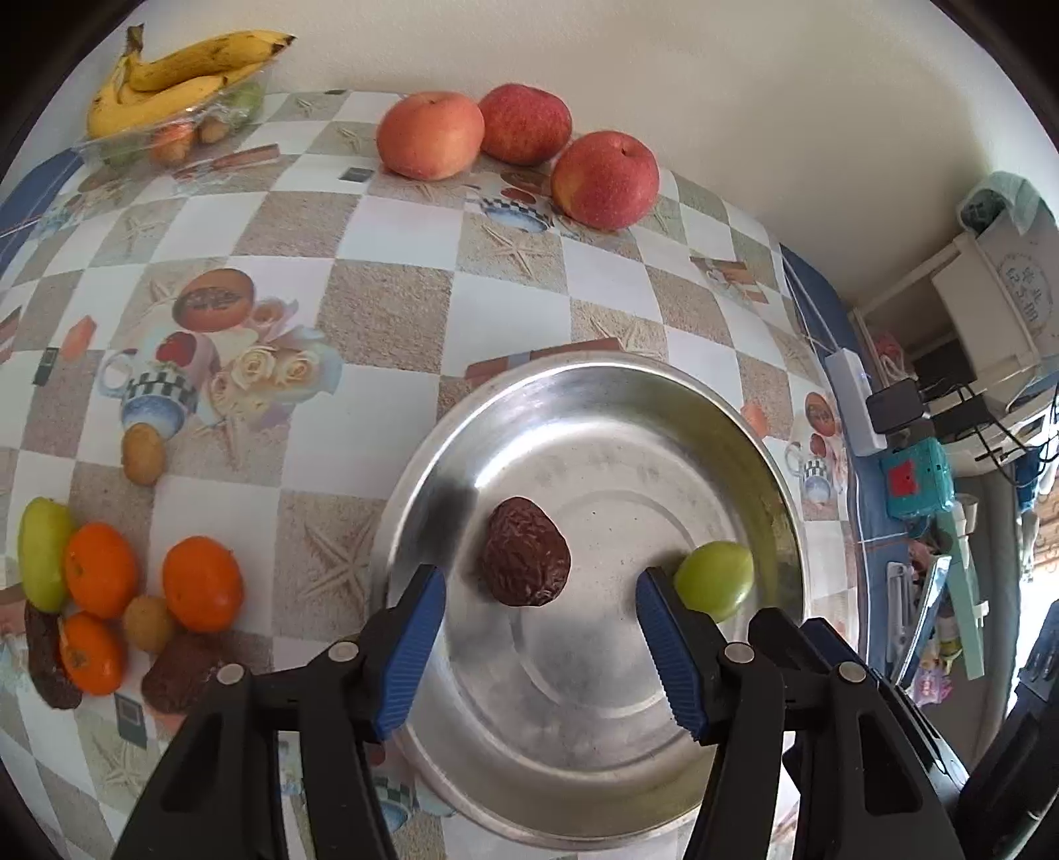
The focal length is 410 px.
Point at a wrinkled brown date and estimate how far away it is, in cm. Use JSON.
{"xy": [523, 561], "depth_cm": 14.9}
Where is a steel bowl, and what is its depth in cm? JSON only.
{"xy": [596, 780], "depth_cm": 15.4}
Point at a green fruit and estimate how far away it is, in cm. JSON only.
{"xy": [715, 579], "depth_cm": 18.0}
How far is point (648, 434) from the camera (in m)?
0.215
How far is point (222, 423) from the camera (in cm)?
14.2
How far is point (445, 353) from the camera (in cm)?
18.9
